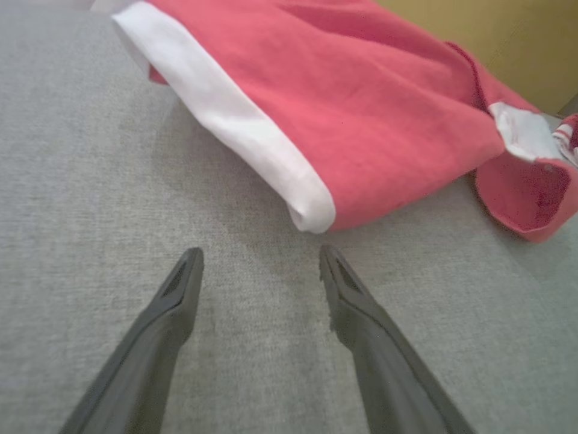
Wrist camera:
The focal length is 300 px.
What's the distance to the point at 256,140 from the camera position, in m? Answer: 0.101 m.
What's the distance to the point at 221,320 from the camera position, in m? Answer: 0.100 m.
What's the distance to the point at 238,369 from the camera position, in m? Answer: 0.093 m.
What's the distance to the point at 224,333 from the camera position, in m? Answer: 0.098 m.
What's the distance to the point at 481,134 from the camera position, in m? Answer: 0.151 m.
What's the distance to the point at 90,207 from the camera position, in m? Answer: 0.110 m.
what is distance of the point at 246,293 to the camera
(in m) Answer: 0.109 m.
